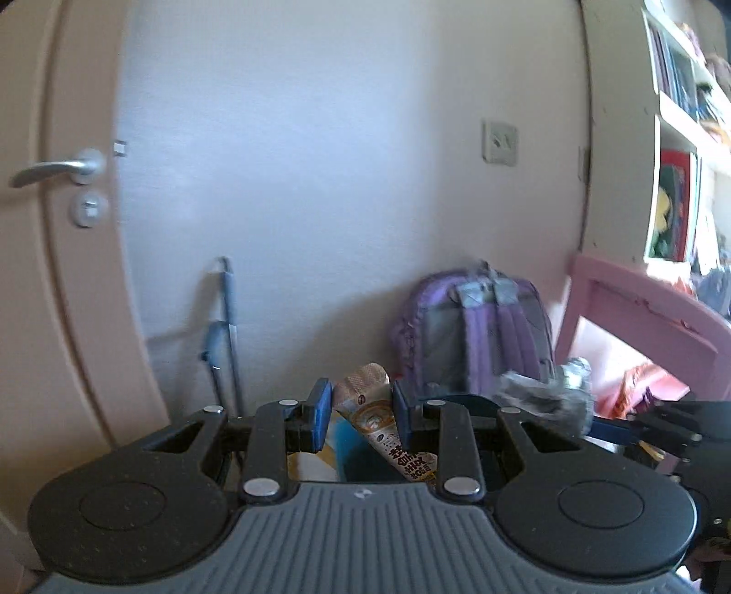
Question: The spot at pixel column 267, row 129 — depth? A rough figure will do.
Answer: About 49 centimeters

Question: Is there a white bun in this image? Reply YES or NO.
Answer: NO

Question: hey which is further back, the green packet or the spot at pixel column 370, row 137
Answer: Green packet not visible

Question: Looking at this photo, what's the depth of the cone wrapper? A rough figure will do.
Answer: About 13 centimeters

